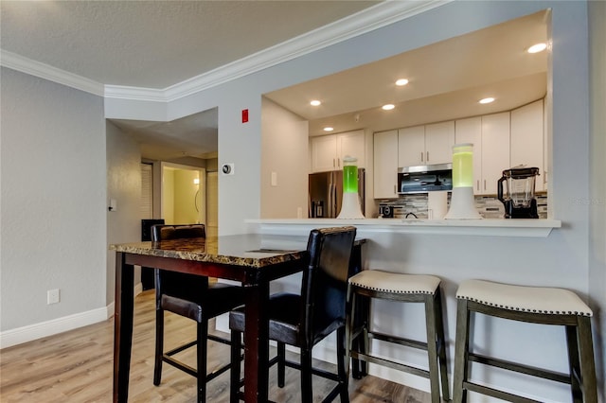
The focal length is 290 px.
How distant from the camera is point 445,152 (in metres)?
3.75

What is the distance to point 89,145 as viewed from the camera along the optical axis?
9.48 feet

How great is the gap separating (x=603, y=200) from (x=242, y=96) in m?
2.40

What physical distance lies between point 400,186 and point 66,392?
3857mm

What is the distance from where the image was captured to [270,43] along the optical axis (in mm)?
2229

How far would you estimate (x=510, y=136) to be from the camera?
335 centimetres

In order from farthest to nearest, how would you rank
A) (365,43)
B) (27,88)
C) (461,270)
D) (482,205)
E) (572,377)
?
(482,205) → (27,88) → (365,43) → (461,270) → (572,377)

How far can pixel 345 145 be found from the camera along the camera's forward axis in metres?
4.20

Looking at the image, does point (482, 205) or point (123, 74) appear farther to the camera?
point (482, 205)

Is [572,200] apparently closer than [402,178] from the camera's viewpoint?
Yes

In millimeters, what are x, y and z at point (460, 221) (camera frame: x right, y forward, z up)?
(789, 1456, -102)

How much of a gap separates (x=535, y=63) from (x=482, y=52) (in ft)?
1.49

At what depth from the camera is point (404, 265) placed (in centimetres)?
179

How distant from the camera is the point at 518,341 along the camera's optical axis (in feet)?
4.90

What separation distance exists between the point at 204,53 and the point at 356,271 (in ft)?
6.77

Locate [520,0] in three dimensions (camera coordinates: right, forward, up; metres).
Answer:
(1.10, 1.47, 1.02)

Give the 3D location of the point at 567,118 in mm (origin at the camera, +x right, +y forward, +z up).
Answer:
(1247, 1370, 390)

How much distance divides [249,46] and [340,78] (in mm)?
774

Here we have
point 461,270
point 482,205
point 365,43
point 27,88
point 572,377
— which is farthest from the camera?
point 482,205

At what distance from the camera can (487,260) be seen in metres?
1.56

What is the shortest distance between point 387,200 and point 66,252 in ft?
12.8

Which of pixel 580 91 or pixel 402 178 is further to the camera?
pixel 402 178

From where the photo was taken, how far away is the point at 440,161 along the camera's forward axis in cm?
379
